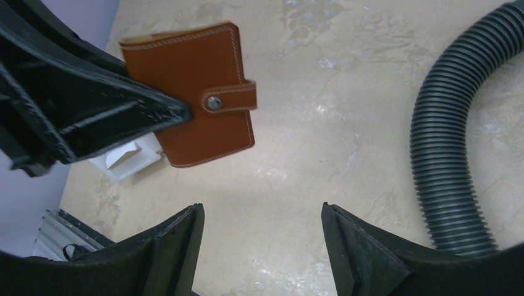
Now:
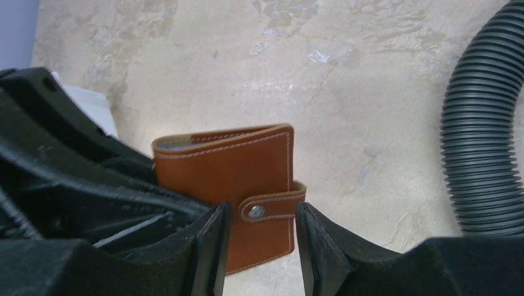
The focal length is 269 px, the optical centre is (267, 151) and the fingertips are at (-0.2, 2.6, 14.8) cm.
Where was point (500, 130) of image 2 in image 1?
[456, 121]
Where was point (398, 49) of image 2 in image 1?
[389, 60]
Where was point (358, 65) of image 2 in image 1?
[356, 71]
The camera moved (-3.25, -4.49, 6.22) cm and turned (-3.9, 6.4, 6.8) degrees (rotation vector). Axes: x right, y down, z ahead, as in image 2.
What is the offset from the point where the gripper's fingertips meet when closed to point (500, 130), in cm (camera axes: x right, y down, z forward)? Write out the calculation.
In image 1: (456, 121)
Lens distortion: small
Without the rotation = (456, 121) rotated by (3.9, -6.4, -6.8) degrees = (411, 86)
Disparity in x = 411 - 500 = -89 px
Pixels from centre = 411 - 267 = 144 px
Depth = (focal length × move right - pixels from centre × move ahead) / disparity = (269 × (-3.25) - 144 × 6.22) / (-89) = (-874.25 - 895.68) / (-89) = -1769.93 / (-89) = 19.9 cm
Right of the camera ≈ 17.5 cm
Down from the camera ≈ -1.6 cm
Offset = (right, down, depth) - fingertips = (17.5, -1.6, 19.9) - (-0.2, 2.6, 14.8) = (17.7, -4.2, 5.1) cm
Between the fingers? no
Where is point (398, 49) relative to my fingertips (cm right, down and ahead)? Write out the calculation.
In image 1: (389, 60)
Lens distortion: small
Without the rotation = (389, 60) rotated by (3.9, -6.4, -6.8) degrees = (345, 31)
Disparity in x = 345 - 398 = -53 px
Pixels from centre = 345 - 267 = 78 px
Depth = (focal length × move right - pixels from centre × move ahead) / disparity = (269 × (-3.25) - 78 × 6.22) / (-53) = (-874.25 - 485.16) / (-53) = -1359.41 / (-53) = 25.6 cm
Right of the camera ≈ 12.7 cm
Down from the camera ≈ -9.9 cm
Offset = (right, down, depth) - fingertips = (12.7, -9.9, 25.6) - (-0.2, 2.6, 14.8) = (12.9, -12.5, 10.8) cm
Between the fingers? no
